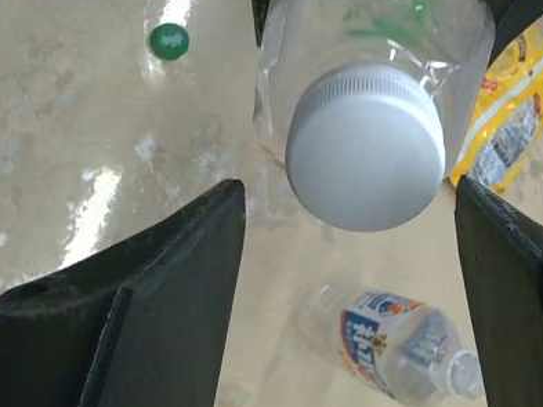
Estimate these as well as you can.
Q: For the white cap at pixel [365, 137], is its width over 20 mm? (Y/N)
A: Y.
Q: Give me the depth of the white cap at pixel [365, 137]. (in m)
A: Around 0.126 m.
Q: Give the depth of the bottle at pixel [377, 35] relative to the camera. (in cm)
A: Around 16.5 cm.
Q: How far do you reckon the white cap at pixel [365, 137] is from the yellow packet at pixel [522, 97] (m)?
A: Around 0.578 m.
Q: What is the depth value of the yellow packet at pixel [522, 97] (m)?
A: Around 0.665 m.
